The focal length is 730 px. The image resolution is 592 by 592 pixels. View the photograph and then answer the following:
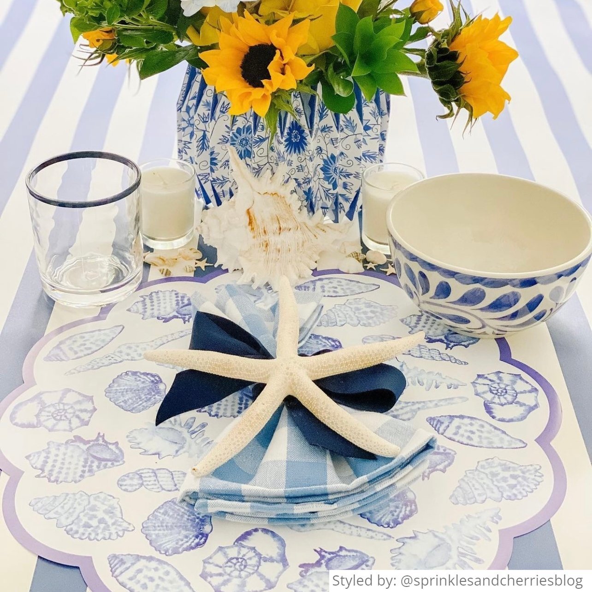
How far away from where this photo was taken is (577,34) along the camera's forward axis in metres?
1.43

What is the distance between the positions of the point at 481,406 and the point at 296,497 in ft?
0.67

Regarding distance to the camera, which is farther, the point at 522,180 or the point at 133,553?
the point at 522,180

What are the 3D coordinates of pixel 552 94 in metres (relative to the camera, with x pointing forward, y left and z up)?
(1.23, -0.43, 0.34)

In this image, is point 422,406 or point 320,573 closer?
point 320,573

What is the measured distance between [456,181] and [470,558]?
16.4 inches

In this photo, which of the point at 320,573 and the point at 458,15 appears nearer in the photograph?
the point at 320,573

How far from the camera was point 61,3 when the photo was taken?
0.65m

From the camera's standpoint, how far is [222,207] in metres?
0.81

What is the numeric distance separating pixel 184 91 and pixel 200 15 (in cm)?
17

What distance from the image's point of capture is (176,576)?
1.67 feet

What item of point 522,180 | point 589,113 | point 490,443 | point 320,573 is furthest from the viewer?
point 589,113

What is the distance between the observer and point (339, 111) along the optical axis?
0.69 m

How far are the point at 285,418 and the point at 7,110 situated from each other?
79cm

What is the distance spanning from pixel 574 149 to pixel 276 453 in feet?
2.40

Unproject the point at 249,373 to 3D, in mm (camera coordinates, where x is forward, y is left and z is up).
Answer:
(608, 39, -65)

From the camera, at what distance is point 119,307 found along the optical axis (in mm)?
768

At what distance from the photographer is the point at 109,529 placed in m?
0.54

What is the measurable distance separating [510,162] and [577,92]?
0.30 m

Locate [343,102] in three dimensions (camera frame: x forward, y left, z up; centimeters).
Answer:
(69, -4, 18)

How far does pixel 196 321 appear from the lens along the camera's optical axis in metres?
0.68

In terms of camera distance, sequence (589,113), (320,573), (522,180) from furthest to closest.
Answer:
(589,113) > (522,180) > (320,573)

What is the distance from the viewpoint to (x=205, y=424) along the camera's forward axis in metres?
0.63
